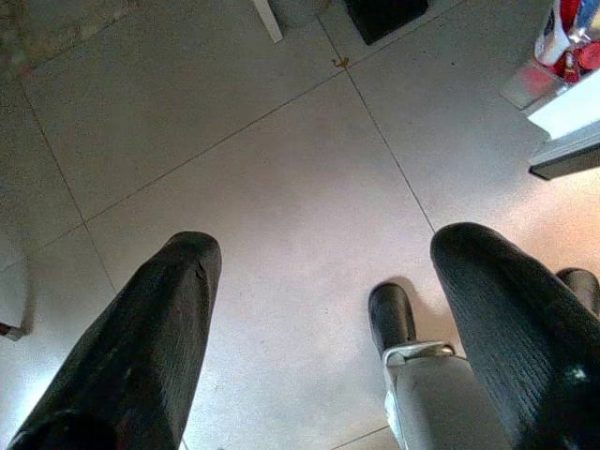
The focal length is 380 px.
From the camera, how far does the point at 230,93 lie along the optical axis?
66.9 centimetres

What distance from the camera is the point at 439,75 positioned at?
618mm

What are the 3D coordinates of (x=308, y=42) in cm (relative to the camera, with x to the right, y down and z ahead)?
(1.0, -30.9, 64.8)

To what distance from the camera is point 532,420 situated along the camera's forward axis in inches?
2.47

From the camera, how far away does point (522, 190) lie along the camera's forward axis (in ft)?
1.947

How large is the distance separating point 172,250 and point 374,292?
0.563 m

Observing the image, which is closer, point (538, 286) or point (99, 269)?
point (538, 286)

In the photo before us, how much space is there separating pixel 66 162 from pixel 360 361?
0.651 metres

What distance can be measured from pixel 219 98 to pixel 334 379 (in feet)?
1.709

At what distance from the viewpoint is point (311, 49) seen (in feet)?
2.125

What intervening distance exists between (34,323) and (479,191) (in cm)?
83.8

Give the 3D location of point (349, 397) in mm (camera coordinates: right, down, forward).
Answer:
(76, 289, 633)

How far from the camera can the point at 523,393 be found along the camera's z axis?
0.065 m

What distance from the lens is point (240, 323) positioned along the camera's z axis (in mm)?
670

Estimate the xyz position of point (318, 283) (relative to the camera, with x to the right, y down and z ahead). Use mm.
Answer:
(25, 100, 645)

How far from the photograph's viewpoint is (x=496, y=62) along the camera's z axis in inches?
23.86

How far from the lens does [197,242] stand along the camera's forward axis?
3.64 inches

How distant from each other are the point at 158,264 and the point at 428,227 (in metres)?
0.589

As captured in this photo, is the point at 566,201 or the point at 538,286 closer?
the point at 538,286

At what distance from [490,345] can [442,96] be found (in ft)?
2.032
